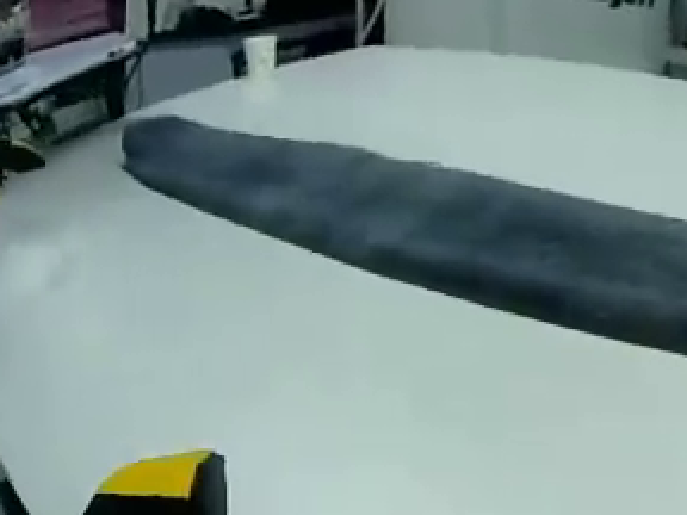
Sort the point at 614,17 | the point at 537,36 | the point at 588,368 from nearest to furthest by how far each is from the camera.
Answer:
the point at 588,368, the point at 614,17, the point at 537,36

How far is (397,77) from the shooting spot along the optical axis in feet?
3.00

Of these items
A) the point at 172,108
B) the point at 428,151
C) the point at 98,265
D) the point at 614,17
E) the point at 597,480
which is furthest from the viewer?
the point at 614,17

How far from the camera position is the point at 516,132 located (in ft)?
1.84

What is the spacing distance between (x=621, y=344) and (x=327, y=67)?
0.97 meters

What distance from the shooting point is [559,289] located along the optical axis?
0.27 metres

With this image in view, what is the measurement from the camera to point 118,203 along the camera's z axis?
489mm

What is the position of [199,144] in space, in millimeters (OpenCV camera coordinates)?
(-167, -121, 541)

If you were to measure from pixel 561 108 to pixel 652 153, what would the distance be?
20.4cm

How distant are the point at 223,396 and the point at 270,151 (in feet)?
0.97

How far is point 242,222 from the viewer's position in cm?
41.4

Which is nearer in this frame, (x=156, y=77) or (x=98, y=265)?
(x=98, y=265)

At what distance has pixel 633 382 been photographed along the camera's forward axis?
212mm

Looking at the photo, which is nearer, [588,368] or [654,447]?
[654,447]

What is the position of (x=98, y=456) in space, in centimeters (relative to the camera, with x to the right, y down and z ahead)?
(-12.7, 9.5, 21.6)

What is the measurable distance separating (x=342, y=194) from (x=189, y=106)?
593mm

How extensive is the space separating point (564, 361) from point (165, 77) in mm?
2483

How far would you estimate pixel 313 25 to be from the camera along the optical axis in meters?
2.67

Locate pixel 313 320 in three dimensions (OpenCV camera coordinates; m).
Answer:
(-0.018, 0.036, 0.293)

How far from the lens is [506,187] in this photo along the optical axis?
37.5 cm

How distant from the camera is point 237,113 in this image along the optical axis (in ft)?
2.50

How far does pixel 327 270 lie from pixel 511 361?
14.3 centimetres

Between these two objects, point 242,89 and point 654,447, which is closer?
point 654,447
